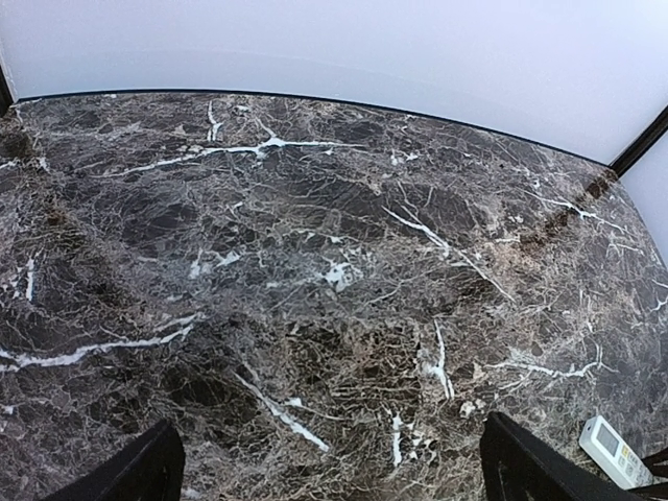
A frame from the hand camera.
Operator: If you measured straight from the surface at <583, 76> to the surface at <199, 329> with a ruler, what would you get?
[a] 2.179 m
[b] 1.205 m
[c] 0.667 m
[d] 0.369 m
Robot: [c]
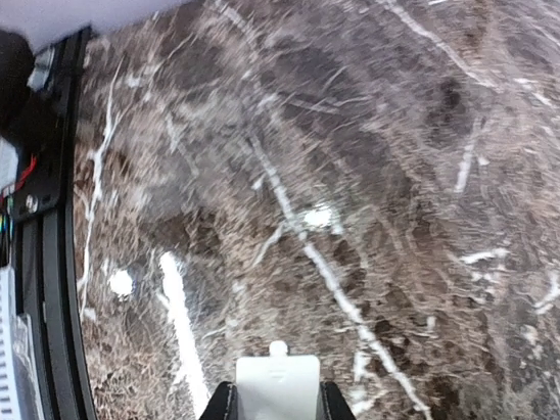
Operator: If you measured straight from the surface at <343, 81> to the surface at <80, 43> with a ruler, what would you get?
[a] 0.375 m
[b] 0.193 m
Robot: [a]
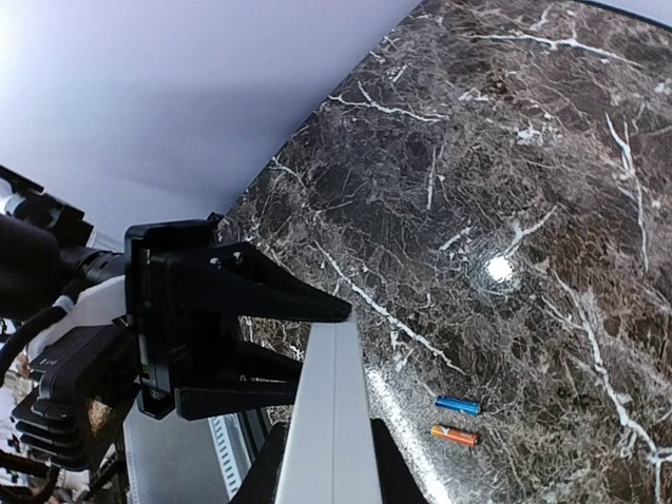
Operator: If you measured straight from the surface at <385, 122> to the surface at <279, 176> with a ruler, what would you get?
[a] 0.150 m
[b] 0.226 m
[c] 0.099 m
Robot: [b]
